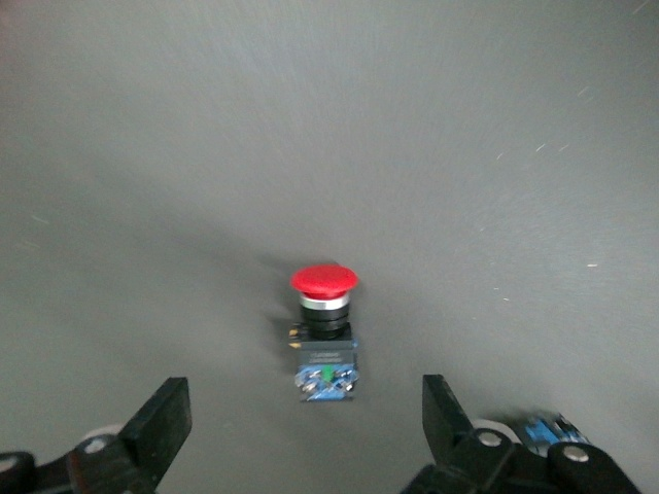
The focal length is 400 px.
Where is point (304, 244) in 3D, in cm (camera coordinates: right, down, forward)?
(-1.8, -0.4, 24.9)

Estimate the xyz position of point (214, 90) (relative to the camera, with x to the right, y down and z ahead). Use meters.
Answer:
(-0.069, -0.094, 0.231)

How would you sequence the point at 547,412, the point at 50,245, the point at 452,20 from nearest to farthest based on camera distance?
1. the point at 452,20
2. the point at 50,245
3. the point at 547,412

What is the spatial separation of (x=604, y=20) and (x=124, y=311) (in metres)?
0.338

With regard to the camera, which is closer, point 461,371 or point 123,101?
point 123,101

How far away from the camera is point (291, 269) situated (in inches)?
9.93

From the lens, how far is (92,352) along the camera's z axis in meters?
0.262

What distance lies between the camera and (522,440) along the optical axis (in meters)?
0.259

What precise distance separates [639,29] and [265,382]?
310 millimetres

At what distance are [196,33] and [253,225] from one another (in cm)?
11.4

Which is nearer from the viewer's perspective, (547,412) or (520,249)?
(520,249)

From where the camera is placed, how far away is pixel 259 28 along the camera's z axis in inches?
8.84

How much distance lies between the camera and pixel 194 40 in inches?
8.87

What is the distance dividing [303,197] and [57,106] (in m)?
0.153

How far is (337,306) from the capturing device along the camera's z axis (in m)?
0.227

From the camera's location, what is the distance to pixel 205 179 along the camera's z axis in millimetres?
241

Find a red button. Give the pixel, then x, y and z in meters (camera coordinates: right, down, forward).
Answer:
(324, 336), at (-0.005, 0.049, 0.233)

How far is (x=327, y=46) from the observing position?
22.7 centimetres
